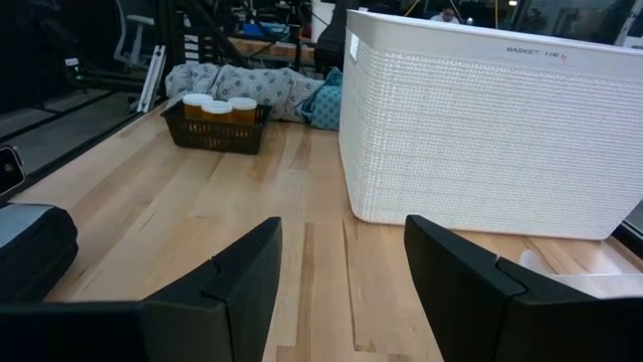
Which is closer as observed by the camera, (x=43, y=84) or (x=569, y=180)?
(x=569, y=180)

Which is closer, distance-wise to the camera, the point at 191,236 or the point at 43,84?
the point at 191,236

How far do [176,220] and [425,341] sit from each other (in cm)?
27.2

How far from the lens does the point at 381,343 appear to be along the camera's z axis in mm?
257

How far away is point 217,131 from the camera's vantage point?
481 millimetres

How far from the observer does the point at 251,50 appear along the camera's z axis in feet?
5.394

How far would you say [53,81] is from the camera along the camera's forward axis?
2.789 m

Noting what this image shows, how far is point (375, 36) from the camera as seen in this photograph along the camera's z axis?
0.272m

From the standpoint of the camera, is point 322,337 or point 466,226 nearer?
point 322,337

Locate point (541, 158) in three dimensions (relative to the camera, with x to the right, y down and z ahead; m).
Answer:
(0.234, -0.024, 0.342)

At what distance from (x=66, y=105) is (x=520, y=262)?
11.674 ft

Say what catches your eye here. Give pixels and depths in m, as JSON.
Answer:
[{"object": "white basket", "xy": [462, 141], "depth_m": 0.328}]

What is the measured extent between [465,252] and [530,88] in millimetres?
293

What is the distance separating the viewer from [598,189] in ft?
1.201

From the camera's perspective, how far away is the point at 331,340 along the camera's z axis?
0.254 m

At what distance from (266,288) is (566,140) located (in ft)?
1.210

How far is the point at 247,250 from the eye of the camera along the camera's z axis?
0.259ft

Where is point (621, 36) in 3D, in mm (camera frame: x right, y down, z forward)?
(3969, -1890, 4253)
